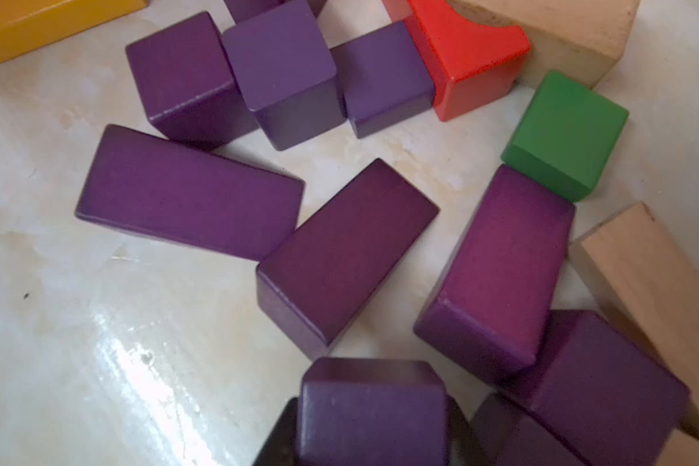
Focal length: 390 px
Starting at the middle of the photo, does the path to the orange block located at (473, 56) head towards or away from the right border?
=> Towards.
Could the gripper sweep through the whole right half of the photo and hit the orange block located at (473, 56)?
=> Yes.
